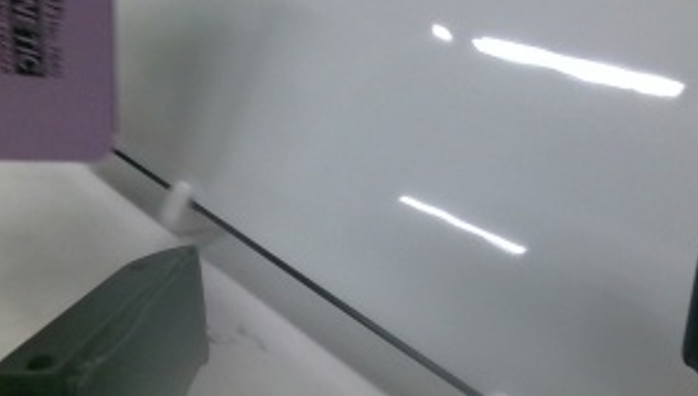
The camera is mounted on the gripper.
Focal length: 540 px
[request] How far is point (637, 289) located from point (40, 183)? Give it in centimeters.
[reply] 31.1
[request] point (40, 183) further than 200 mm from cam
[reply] yes
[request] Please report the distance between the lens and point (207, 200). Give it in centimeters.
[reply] 24.0
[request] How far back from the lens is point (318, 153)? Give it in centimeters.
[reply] 20.5
